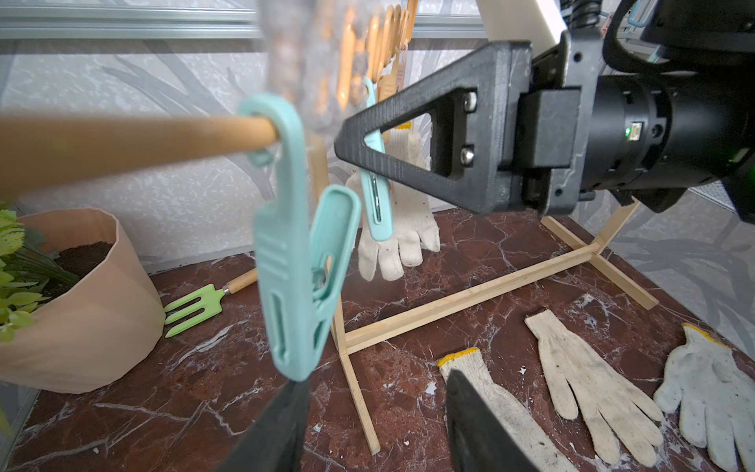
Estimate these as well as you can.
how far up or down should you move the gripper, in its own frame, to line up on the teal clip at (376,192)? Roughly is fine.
Move 0.04 meters up.
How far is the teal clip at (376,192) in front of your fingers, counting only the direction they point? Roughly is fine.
Looks like 0.07 meters.
